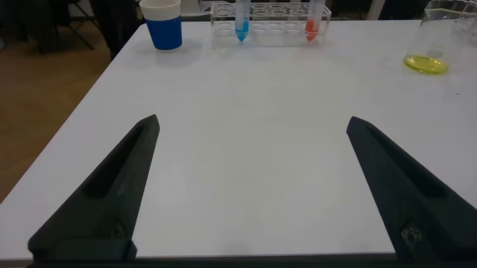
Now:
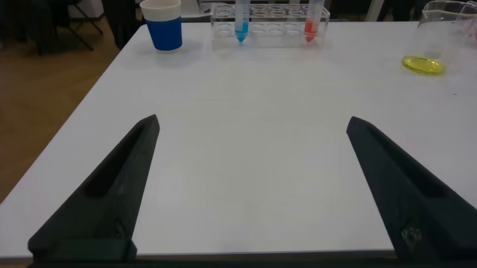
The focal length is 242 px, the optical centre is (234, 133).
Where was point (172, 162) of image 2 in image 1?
[172, 163]
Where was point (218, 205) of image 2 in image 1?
[218, 206]
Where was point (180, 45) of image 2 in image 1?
[180, 44]
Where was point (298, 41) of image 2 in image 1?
[299, 40]
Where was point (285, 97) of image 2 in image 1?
[286, 96]
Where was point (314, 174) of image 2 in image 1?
[315, 175]
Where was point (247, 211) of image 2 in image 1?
[248, 212]
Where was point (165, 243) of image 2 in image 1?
[164, 244]
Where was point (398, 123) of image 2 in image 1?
[400, 123]
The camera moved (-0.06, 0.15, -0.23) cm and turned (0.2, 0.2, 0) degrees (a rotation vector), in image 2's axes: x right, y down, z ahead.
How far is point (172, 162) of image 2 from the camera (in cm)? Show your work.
Same point in image 1: (172, 163)
Lens distortion: small
Without the rotation = (172, 163) rotated by (-0.2, -0.2, 0) degrees = (171, 164)
Disparity in y = 164 − 162 = 2 px, too small to triangulate
Estimated depth ≈ 29.0 cm
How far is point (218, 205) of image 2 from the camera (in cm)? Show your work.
Same point in image 1: (218, 206)
Lens distortion: small
Without the rotation = (218, 206) rotated by (-0.2, -0.2, 0) degrees = (217, 207)
Disparity in y = 207 − 205 = 2 px, too small to triangulate
Estimated depth ≈ 24.9 cm
